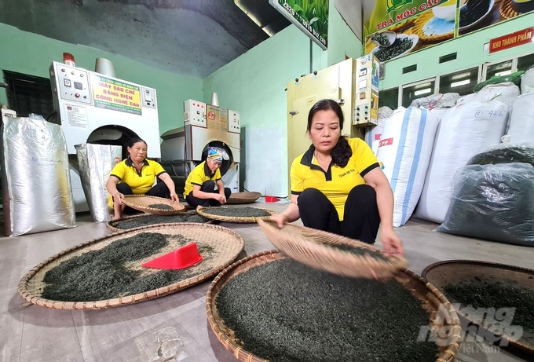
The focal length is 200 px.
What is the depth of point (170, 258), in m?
0.818
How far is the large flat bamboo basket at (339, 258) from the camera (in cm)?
49.3
